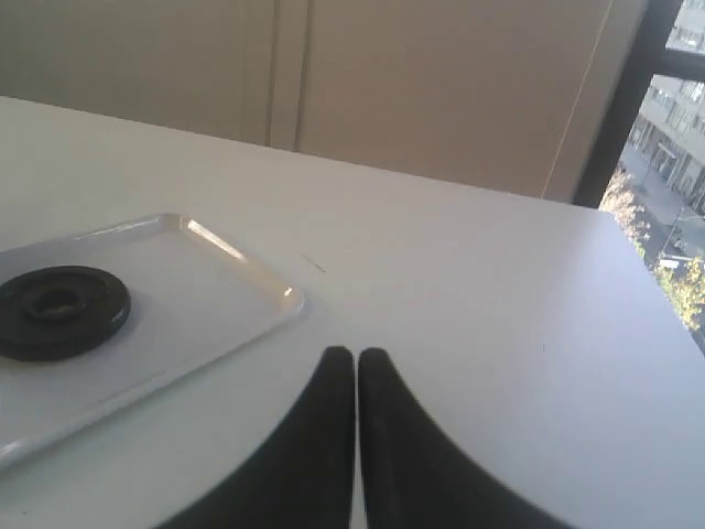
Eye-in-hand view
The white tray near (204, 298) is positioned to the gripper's left.
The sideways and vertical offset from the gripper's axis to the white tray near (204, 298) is 112 millimetres left and 116 millimetres down.
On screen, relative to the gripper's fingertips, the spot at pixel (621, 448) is lower.
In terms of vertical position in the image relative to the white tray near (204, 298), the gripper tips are further down.
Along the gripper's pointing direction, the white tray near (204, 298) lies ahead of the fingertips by 284 millimetres.
